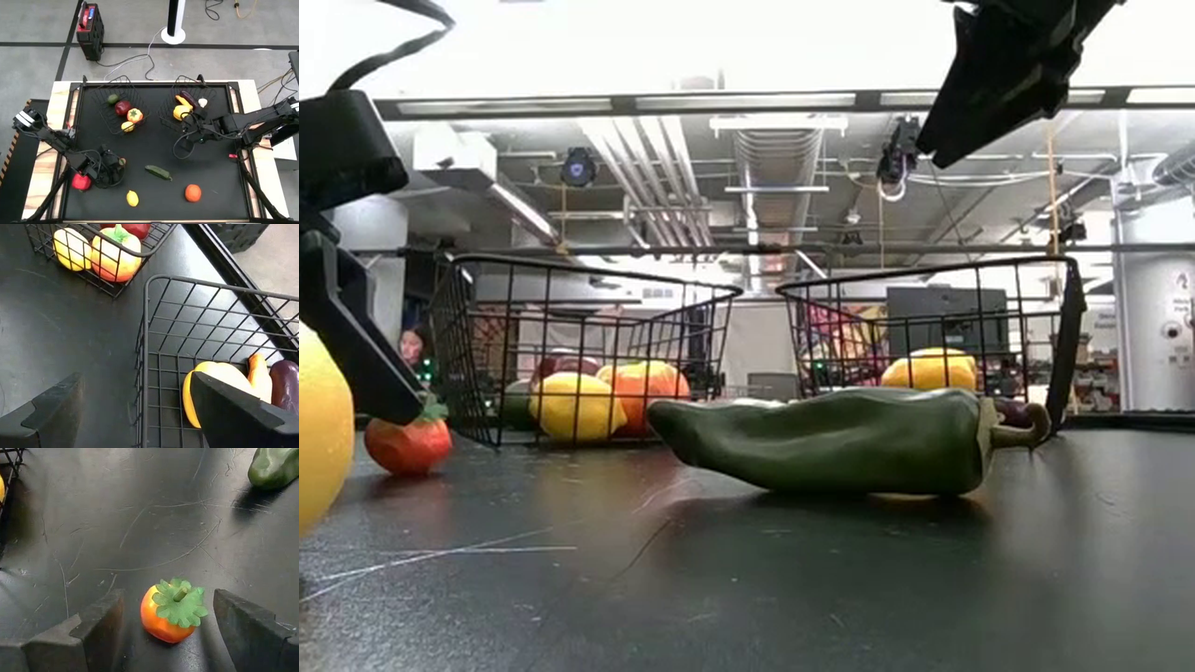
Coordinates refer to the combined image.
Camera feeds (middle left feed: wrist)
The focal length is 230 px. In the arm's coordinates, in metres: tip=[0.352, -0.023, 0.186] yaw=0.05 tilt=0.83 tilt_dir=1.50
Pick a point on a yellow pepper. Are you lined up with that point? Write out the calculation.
Yellow pepper: pixel (221, 373)
Spot straight below the gripper: (108, 431)
Offset right in the image ≈ 0.126 m
Offset up in the image ≈ 0.061 m
Image right, in the arm's axes = (cos(yaw), sin(yaw)) = (cos(0.05), sin(0.05)) = (0.999, 0.050)
Image up, in the arm's axes = (-sin(yaw), cos(yaw)) = (-0.050, 0.999)
Move = offset right × image right + offset up × image up = 0.126 × (0.999, 0.050) + 0.061 × (-0.050, 0.999) = (0.123, 0.067) m
New position = tip + move = (0.352, -0.023) + (0.123, 0.067) = (0.475, 0.044) m
Length of the move = √(0.123² + 0.067²) = 0.140 m
Lined up (within 0.02 m)? 0.140 ≥ 0.02, so no
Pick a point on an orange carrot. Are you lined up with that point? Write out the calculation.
Orange carrot: pixel (259, 376)
Spot straight below the gripper: (108, 431)
Offset right in the image ≈ 0.199 m
Offset up in the image ≈ 0.069 m
Image right, in the arm's axes = (cos(yaw), sin(yaw)) = (cos(0.05), sin(0.05)) = (0.999, 0.050)
Image up, in the arm's axes = (-sin(yaw), cos(yaw)) = (-0.050, 0.999)
Move = offset right × image right + offset up × image up = 0.199 × (0.999, 0.050) + 0.069 × (-0.050, 0.999) = (0.195, 0.079) m
New position = tip + move = (0.352, -0.023) + (0.195, 0.079) = (0.547, 0.056) m
Length of the move = √(0.195² + 0.079²) = 0.210 m
Lined up (within 0.02 m)? 0.210 ≥ 0.02, so no
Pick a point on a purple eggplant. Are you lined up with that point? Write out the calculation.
Purple eggplant: pixel (289, 384)
Spot straight below the gripper: (108, 431)
Offset right in the image ≈ 0.237 m
Offset up in the image ≈ 0.058 m
Image right, in the arm's axes = (cos(yaw), sin(yaw)) = (cos(0.05), sin(0.05)) = (0.999, 0.050)
Image up, in the arm's axes = (-sin(yaw), cos(yaw)) = (-0.050, 0.999)
Move = offset right × image right + offset up × image up = 0.237 × (0.999, 0.050) + 0.058 × (-0.050, 0.999) = (0.234, 0.070) m
New position = tip + move = (0.352, -0.023) + (0.234, 0.070) = (0.586, 0.047) m
Length of the move = √(0.234² + 0.070²) = 0.244 m
Lined up (within 0.02 m)? 0.244 ≥ 0.02, so no
